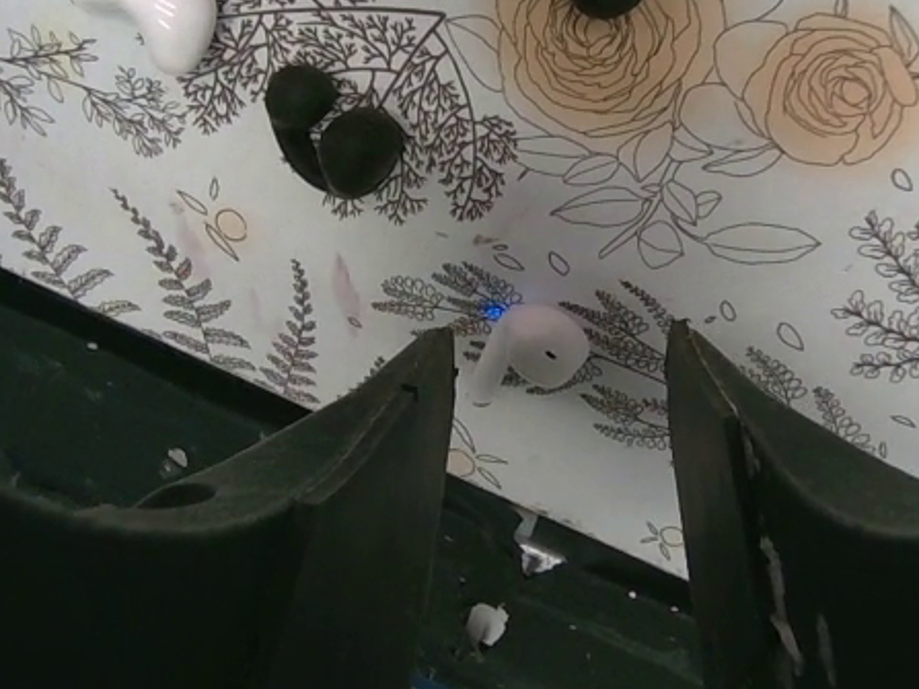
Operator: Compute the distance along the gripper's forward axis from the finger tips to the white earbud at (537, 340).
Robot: Around 1.1 cm
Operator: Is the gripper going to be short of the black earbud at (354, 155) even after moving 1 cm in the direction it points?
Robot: Yep
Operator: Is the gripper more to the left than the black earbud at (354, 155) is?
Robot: Nope
